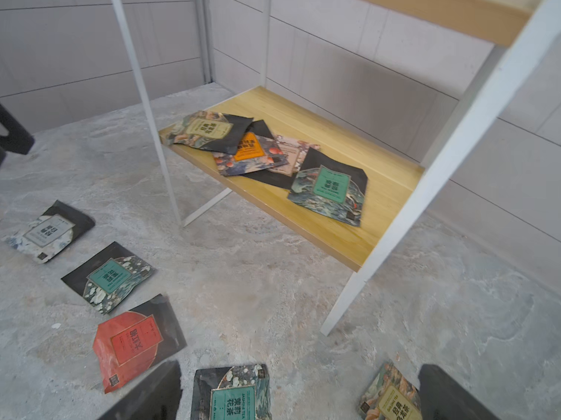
Looking at the image, is the pale bag at [291, 152] to the left or to the right of the gripper's fingertips? Left.
Hey, the place where the pale bag at [291, 152] is: how would the green-label bag at [332, 184] have to move to get there, in the camera's left/right, up/down and forward/back? Report lengths in inches. 1.9 in to the left, 1.7 in up and 1.2 in forward.
